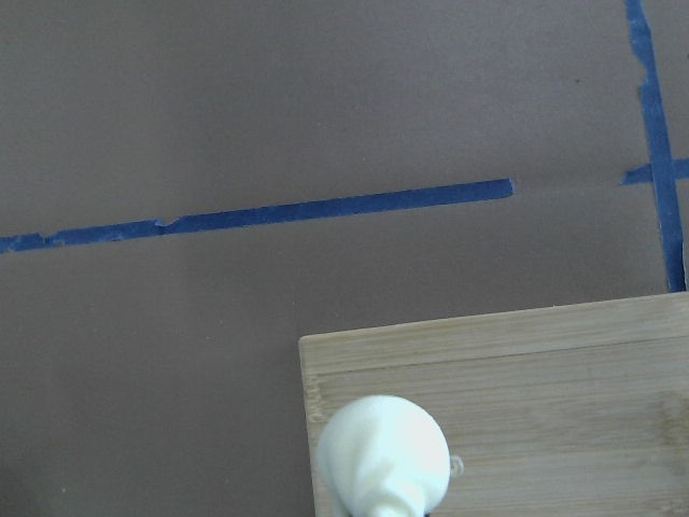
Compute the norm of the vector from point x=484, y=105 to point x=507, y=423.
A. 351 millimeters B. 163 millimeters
B. 163 millimeters
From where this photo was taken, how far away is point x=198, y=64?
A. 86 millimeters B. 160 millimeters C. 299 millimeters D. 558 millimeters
C. 299 millimeters
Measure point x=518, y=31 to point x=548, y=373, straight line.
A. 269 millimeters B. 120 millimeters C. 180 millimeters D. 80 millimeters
C. 180 millimeters
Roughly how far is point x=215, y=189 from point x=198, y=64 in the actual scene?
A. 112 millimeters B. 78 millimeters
B. 78 millimeters
